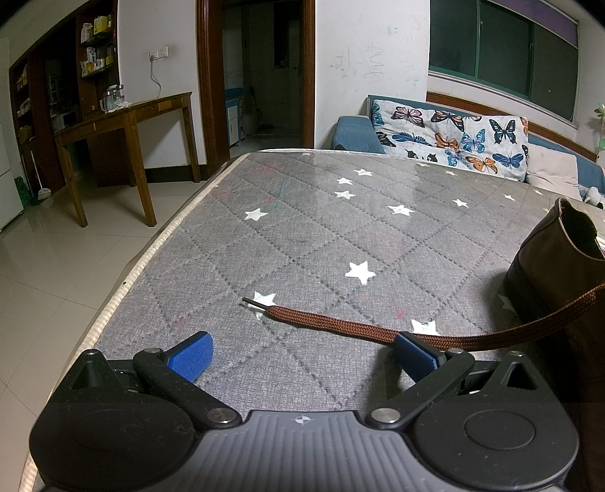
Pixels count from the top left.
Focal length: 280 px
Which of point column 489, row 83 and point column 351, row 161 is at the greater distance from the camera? point column 489, row 83
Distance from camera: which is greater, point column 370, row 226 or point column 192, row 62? point column 192, row 62
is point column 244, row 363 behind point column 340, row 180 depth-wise no
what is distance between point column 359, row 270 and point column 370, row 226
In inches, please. about 2.8 inches
